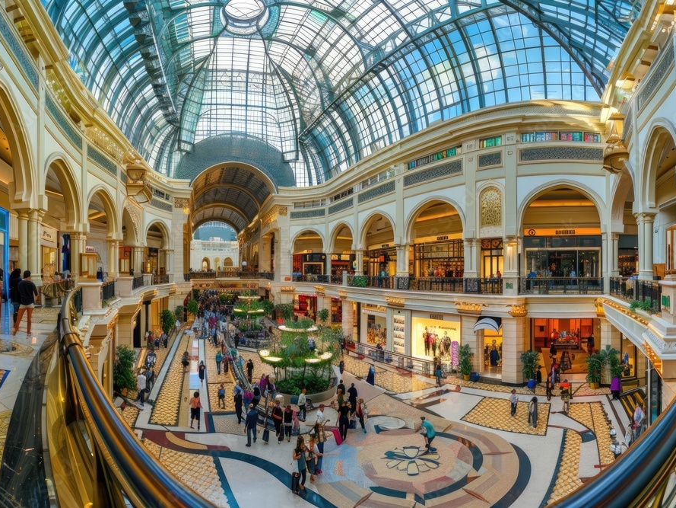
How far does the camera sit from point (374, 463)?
10.1 meters

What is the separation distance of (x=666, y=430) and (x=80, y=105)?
56.1 feet

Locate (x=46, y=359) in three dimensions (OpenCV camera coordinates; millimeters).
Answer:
(-1395, 502, 2092)

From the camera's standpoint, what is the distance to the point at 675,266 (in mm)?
7187

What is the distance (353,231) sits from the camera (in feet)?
88.3

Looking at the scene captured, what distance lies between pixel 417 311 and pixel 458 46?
12384 mm

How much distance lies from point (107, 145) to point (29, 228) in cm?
936

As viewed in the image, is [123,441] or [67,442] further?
[67,442]

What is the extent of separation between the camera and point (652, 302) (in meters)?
9.22

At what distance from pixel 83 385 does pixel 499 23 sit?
20.6 meters

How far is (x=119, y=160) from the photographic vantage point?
19.4 m

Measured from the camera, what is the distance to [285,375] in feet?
52.4

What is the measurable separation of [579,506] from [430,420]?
12705 mm

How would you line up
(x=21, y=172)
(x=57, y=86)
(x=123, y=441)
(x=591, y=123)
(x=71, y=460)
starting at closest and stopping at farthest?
(x=123, y=441) < (x=71, y=460) < (x=21, y=172) < (x=57, y=86) < (x=591, y=123)

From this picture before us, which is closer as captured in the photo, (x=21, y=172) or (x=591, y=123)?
(x=21, y=172)

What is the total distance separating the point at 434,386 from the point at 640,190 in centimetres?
983

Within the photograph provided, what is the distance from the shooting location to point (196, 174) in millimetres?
34689

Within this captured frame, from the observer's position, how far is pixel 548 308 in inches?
665

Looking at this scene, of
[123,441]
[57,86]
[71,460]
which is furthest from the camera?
[57,86]

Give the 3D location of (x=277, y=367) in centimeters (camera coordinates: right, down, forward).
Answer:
(-225, 426, 1617)

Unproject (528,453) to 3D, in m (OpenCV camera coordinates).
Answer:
(4.68, 4.90, 10.37)

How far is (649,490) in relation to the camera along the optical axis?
1122mm

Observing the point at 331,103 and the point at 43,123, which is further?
the point at 331,103
